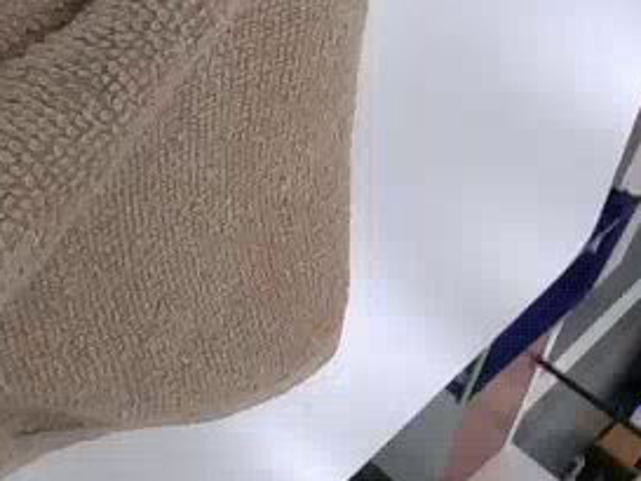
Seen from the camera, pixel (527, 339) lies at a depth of 91.6 in.
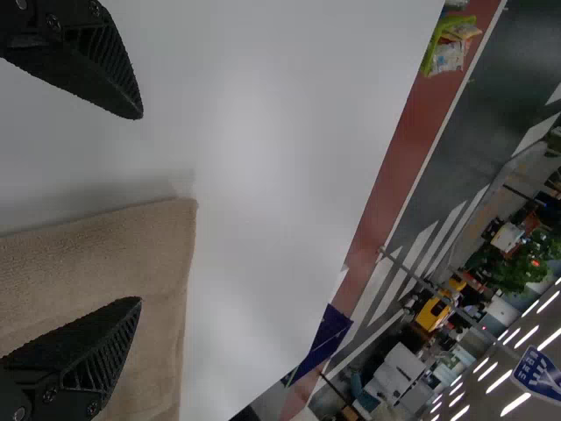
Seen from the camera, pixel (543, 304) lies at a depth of 303.1 in.
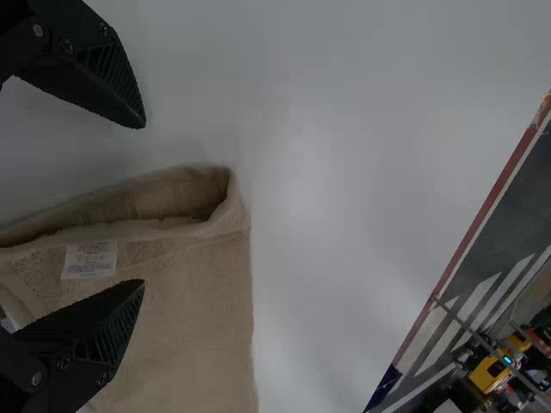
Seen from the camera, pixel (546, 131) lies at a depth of 103.0 in.
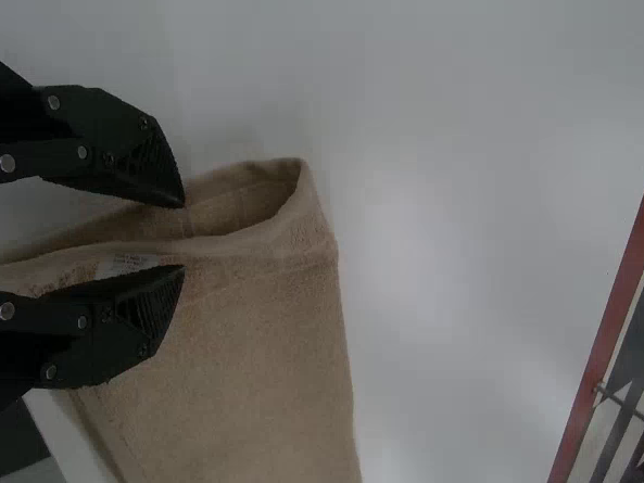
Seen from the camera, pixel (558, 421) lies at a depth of 24.8 in.
